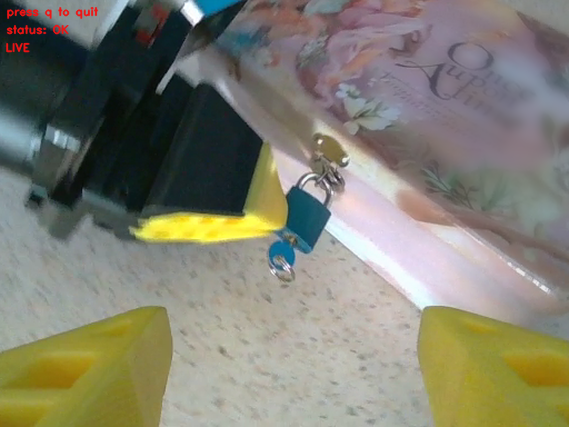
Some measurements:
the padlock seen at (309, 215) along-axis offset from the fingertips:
10.9 centimetres
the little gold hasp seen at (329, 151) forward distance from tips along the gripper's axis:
13.1 centimetres
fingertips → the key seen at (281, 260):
10.5 centimetres
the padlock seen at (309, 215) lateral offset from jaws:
right 0.8 centimetres
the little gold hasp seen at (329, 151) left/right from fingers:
right 1.9 centimetres
